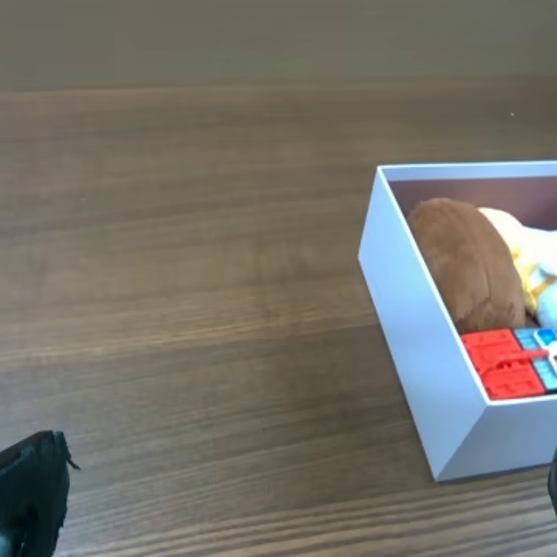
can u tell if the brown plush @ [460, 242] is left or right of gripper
right

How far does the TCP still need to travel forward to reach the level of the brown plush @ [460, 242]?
approximately 22.4 centimeters

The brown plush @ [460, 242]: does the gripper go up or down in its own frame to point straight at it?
down

